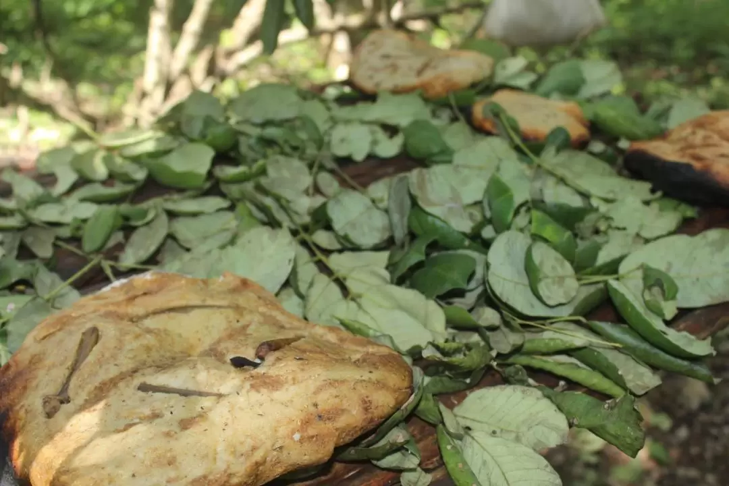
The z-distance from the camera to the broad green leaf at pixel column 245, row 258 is 792 millimeters.
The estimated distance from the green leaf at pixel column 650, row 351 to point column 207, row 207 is 409 millimeters.
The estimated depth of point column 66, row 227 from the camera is 848 millimeters.
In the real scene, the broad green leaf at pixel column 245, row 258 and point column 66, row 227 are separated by 181 millimeters, point to point.
